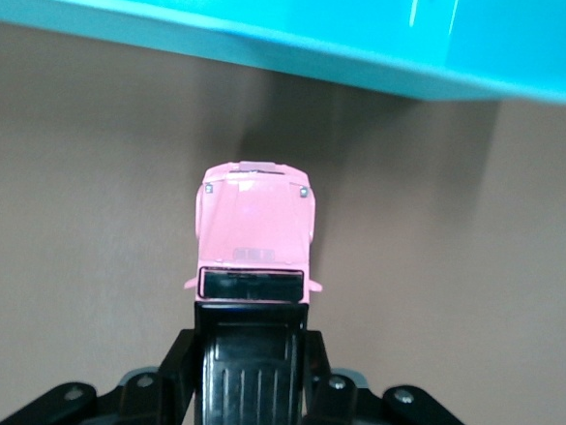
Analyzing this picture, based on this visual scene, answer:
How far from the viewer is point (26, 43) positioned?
21.7cm

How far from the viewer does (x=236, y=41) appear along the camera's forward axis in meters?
0.159

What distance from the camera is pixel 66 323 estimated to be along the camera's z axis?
25.8 cm

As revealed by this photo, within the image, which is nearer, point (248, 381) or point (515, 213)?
point (248, 381)

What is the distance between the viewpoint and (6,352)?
255 mm

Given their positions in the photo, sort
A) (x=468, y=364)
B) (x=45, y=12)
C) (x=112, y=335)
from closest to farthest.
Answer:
1. (x=45, y=12)
2. (x=112, y=335)
3. (x=468, y=364)

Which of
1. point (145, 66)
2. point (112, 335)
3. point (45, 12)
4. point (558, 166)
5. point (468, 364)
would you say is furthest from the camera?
point (468, 364)

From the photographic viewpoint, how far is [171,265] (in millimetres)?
261

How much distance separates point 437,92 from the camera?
8.65 inches

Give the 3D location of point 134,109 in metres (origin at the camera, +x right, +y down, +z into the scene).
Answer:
(-0.094, -0.065, 0.235)

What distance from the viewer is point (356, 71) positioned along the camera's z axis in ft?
0.593

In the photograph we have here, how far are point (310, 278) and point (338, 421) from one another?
18.8cm

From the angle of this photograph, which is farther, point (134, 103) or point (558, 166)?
point (558, 166)

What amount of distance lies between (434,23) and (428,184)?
110mm

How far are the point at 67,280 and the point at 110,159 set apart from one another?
89mm

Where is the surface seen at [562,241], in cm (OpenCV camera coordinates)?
(23.0, 2.4, 30.9)

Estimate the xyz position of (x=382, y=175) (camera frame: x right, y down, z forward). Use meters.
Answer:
(0.071, -0.026, 0.271)

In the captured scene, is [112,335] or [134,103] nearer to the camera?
[134,103]

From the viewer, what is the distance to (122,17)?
15.1cm

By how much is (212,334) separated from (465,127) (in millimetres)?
232

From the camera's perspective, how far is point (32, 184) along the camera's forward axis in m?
0.235

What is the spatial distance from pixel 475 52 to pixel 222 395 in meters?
0.247

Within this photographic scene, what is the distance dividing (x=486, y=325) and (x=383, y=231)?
0.130 meters
